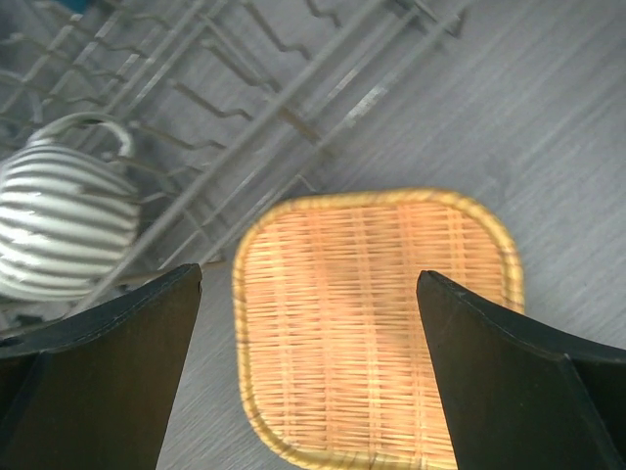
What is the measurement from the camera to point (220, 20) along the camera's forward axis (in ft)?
1.03

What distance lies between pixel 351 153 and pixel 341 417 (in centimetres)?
19.6

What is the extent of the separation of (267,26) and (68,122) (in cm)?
16.4

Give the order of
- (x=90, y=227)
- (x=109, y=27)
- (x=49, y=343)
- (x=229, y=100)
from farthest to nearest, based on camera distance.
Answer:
(x=109, y=27)
(x=229, y=100)
(x=90, y=227)
(x=49, y=343)

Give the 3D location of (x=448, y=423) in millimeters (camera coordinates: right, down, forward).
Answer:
(41, 58, 116)

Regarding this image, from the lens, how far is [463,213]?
0.24 meters

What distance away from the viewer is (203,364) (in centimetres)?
33.0

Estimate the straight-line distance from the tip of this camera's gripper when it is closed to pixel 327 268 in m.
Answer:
0.13

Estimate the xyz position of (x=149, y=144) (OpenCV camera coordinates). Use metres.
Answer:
(-0.147, -0.080, 0.338)

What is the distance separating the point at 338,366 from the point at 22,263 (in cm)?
21.5

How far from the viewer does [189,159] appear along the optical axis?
12.92 inches

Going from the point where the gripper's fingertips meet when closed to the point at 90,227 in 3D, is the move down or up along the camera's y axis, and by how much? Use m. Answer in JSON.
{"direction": "up", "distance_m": 0.022}

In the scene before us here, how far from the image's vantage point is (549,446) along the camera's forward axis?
6.9 centimetres

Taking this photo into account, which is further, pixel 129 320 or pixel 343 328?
pixel 343 328

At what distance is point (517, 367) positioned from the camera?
7.6 cm

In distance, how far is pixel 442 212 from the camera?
0.817 feet

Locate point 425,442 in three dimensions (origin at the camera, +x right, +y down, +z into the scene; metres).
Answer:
(0.078, 0.144, 0.265)

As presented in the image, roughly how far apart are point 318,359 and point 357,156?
154 millimetres

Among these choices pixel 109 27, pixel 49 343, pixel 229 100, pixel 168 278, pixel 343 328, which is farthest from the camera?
pixel 109 27

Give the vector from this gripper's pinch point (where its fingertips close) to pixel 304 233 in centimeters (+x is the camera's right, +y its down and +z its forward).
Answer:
(-0.4, -1.9, 12.8)

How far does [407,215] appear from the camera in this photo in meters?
0.26

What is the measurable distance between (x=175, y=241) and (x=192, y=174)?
0.06 metres

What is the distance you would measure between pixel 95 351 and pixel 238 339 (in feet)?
0.72

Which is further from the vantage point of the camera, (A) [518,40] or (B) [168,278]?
(A) [518,40]

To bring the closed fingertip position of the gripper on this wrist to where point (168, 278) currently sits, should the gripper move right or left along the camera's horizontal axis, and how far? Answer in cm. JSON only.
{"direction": "left", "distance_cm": 4.6}

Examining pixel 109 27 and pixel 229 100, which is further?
pixel 109 27

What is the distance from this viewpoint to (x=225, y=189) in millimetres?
320
